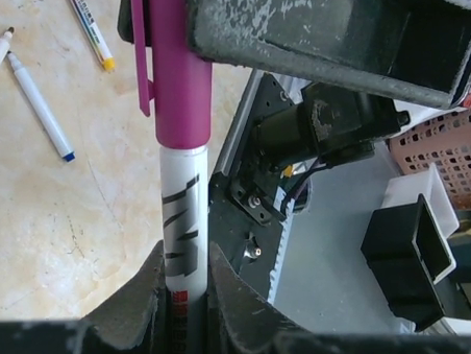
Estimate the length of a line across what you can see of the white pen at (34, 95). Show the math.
True span ≈ 8.5 cm
Edges: (9, 51), (71, 160)
Span in the image = √((71 - 9)² + (160 - 51)²) = 125 px
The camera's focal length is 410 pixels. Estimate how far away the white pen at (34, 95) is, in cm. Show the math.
Distance = focal length × true span / span in the image = 410 × 8.5 / 125 = 27.9 cm
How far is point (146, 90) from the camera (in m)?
0.08
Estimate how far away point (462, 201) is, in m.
0.80
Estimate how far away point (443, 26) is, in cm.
9.7
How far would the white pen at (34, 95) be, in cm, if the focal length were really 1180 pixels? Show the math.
Distance = focal length × true span / span in the image = 1180 × 8.5 / 125 = 80.2 cm
